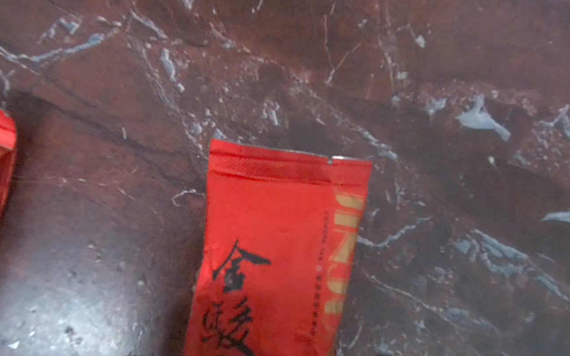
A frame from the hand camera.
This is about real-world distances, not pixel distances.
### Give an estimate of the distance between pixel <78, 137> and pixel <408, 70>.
~132 millimeters

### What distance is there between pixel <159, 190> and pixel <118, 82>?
Close to 40 millimeters.

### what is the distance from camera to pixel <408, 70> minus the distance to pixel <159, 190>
25 millimeters farther.

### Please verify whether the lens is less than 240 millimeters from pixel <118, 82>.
yes

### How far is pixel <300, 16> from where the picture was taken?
Maybe 125 millimeters.

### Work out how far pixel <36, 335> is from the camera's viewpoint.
95 millimeters, roughly.

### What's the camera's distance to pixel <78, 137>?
It's about 104 millimeters away.

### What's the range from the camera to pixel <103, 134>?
It's roughly 106 millimeters from the lens.

